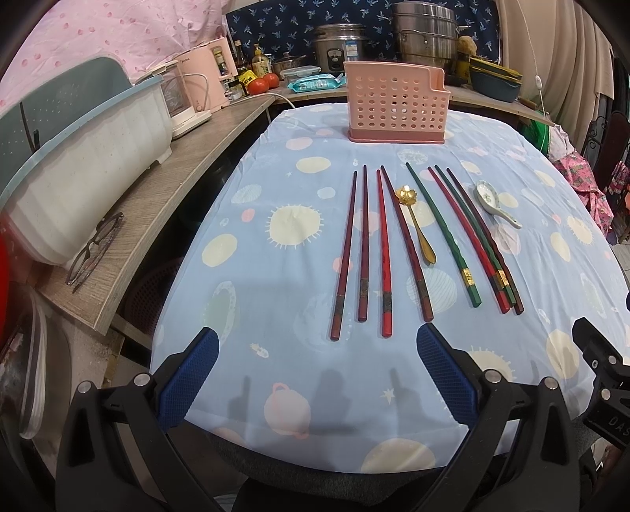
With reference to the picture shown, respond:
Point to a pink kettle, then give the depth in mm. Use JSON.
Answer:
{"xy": [205, 91], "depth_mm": 552}

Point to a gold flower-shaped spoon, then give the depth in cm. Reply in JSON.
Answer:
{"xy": [417, 225], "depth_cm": 25.2}

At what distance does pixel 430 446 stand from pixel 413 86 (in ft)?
1.491

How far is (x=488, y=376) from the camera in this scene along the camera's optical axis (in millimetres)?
61

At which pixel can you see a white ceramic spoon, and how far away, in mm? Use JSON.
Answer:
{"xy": [494, 203], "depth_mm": 257}

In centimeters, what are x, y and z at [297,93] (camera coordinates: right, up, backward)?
(-6.2, 54.6, -68.4)

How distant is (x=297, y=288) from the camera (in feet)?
0.722

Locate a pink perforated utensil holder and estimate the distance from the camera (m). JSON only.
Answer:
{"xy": [398, 106], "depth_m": 0.332}

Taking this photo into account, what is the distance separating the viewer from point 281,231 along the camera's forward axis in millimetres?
270

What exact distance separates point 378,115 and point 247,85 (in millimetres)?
725

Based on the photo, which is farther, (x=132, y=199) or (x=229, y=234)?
(x=132, y=199)

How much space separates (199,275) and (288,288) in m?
0.107

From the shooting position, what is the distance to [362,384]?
0.515ft

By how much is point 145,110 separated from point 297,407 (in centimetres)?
49.0

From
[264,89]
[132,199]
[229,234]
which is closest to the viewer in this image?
[229,234]

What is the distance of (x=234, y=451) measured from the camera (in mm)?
131

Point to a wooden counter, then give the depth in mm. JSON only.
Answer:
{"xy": [158, 205], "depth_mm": 277}

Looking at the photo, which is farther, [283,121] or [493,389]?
[283,121]

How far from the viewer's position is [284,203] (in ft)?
0.990

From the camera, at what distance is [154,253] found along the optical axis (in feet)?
1.815

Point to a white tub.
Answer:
(79, 177)

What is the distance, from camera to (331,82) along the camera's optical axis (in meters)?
0.658

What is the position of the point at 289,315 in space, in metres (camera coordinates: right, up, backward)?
(-0.023, -0.051, -0.204)
